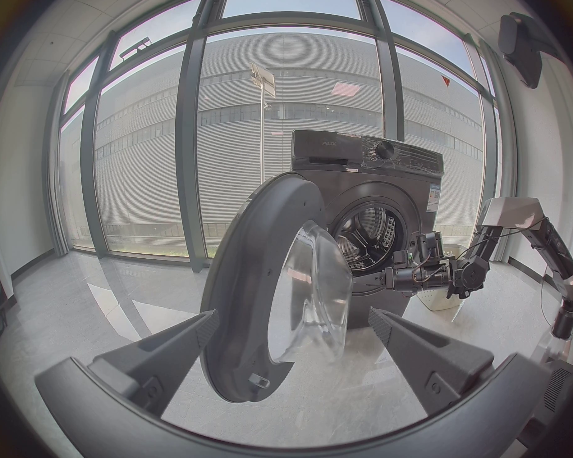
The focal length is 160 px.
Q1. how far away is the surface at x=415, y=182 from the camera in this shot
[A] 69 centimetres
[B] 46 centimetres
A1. B

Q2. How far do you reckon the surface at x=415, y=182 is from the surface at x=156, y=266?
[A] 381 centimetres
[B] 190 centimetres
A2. B

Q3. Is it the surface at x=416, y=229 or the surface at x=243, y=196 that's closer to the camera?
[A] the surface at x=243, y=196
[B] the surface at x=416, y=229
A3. B

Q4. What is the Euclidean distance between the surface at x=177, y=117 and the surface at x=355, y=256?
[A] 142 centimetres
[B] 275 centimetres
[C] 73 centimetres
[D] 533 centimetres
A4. A

